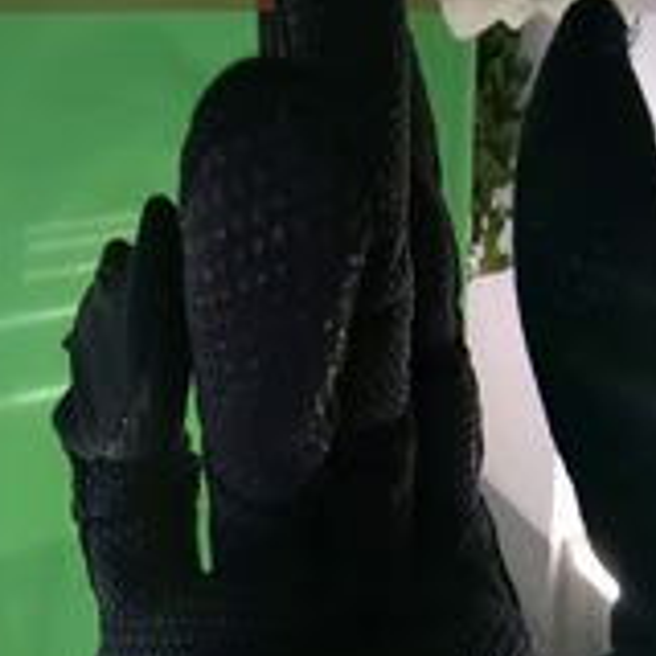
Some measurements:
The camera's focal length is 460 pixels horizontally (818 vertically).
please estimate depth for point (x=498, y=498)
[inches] Around 132.4 inches.
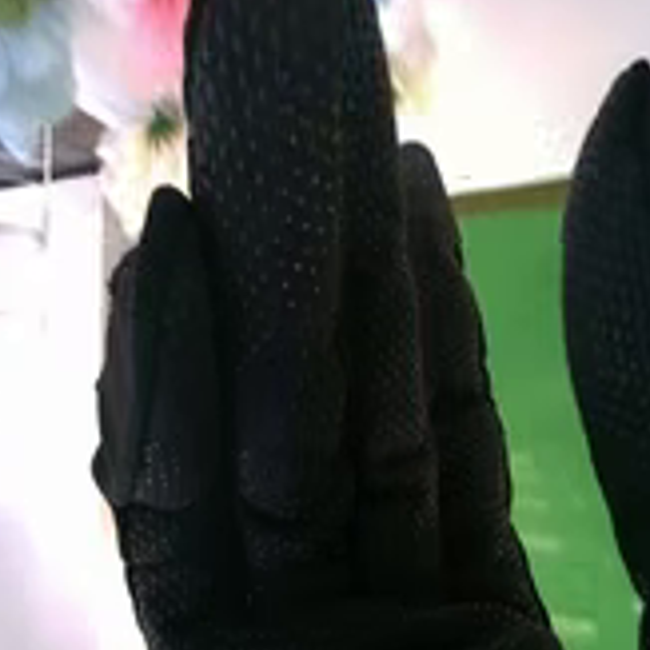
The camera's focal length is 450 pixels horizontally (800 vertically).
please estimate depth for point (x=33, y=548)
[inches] Around 116.4 inches.
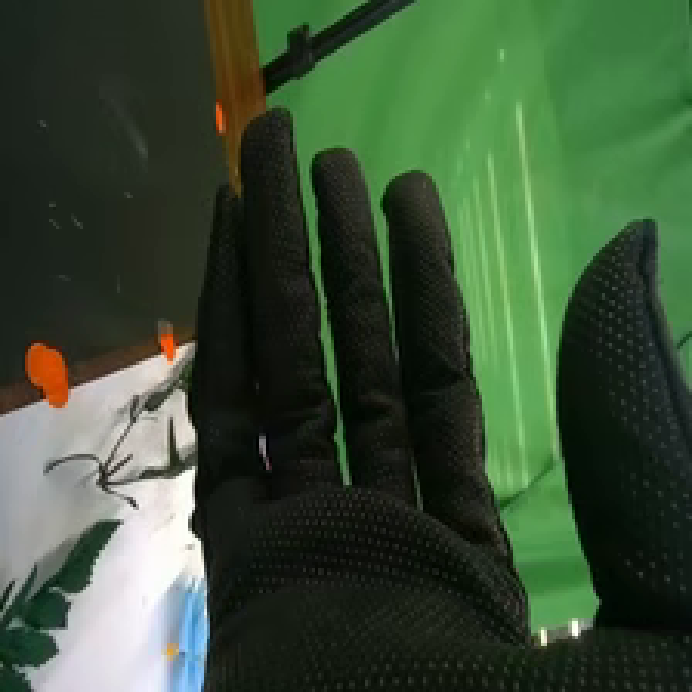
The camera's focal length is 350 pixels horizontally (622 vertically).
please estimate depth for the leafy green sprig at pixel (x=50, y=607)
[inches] Around 6.5 inches.
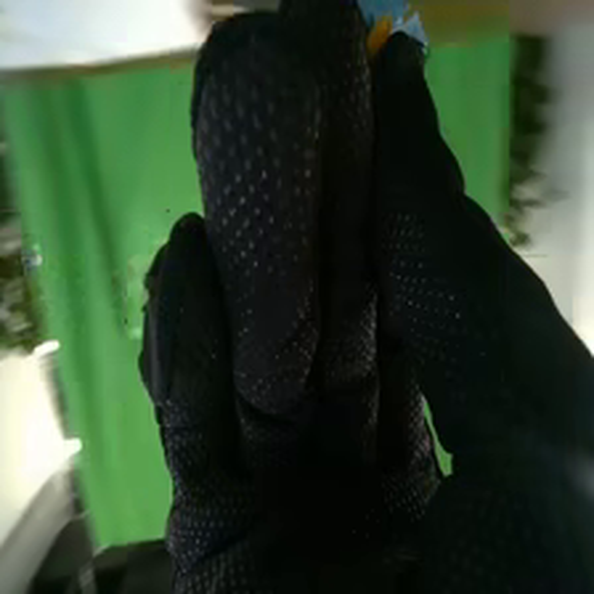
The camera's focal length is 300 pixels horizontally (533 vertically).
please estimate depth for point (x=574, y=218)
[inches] Around 91.4 inches.
